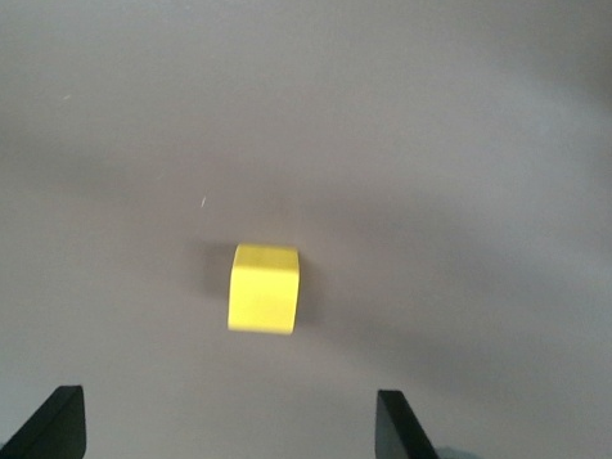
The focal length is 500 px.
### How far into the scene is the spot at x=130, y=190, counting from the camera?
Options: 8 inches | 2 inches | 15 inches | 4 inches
15 inches

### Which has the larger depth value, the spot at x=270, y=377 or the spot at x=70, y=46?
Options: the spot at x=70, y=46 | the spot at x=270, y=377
the spot at x=270, y=377

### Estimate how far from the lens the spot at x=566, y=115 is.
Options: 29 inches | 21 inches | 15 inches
15 inches

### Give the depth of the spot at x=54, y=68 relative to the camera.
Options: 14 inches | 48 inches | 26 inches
14 inches

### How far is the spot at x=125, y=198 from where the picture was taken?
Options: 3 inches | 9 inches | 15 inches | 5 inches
15 inches

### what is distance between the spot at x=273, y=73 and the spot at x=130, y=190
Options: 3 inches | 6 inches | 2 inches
6 inches

